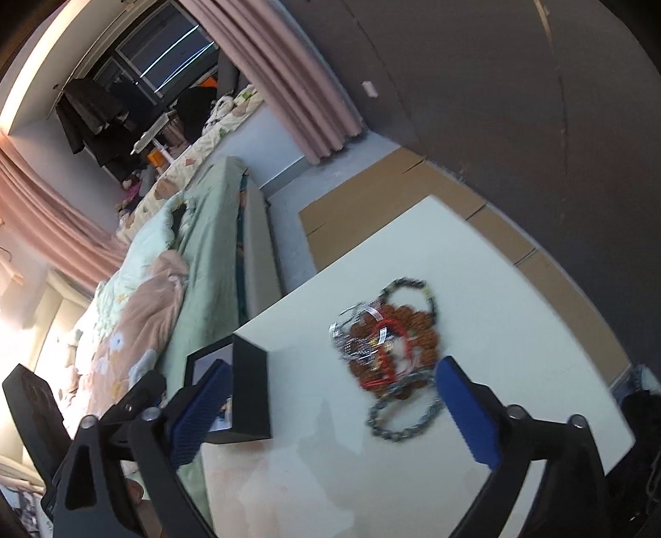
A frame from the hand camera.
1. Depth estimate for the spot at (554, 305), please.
49.5 centimetres
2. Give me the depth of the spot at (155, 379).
14.1 centimetres
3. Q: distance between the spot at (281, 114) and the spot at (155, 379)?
152.6 centimetres
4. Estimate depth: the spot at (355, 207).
118.2 centimetres
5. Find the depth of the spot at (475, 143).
65.2 centimetres
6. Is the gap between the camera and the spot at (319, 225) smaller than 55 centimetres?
No
